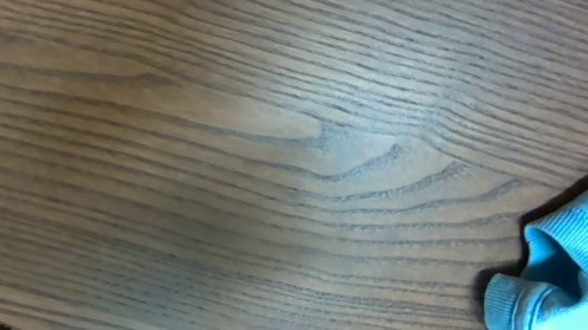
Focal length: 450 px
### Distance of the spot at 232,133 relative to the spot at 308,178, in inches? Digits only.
1.7

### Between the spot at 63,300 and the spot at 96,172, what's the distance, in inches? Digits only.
2.7

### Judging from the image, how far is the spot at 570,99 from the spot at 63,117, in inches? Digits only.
9.6

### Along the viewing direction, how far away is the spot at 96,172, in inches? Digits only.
8.2

